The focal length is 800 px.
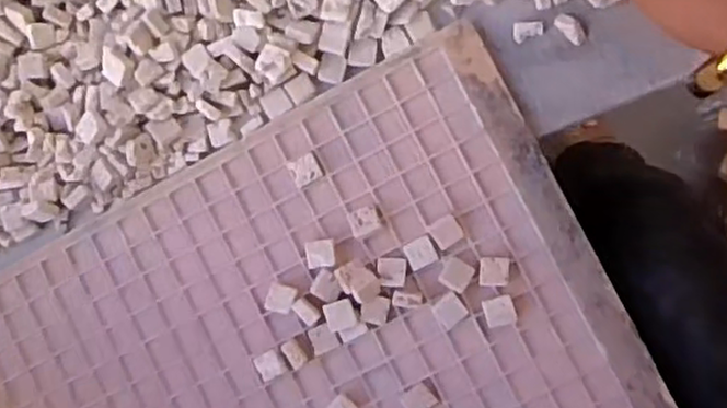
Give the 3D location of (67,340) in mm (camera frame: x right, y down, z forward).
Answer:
(-172, 80, 458)

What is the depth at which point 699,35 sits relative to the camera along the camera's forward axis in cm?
33.9

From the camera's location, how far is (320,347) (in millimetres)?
435

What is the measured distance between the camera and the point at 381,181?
0.438m

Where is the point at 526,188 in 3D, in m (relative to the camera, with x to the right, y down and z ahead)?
(0.086, -0.008, 0.425)

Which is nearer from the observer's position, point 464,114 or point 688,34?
point 688,34

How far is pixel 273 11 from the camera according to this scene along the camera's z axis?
1.441 ft

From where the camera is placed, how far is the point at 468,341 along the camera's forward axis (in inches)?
16.79

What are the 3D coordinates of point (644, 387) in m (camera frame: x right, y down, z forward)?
(0.144, 0.094, 0.413)

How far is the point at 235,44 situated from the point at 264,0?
0.028 metres

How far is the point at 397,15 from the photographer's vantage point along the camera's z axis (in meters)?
0.439

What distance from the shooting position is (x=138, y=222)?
459 mm

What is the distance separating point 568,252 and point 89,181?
27.2cm

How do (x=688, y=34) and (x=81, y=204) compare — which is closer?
(x=688, y=34)

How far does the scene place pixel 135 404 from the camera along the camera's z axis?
1.477 ft

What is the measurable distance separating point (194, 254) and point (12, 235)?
0.368 feet

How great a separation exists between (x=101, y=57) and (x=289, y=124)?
0.382 feet

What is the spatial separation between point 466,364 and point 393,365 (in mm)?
39

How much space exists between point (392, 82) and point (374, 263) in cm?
9.9

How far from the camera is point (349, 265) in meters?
0.428
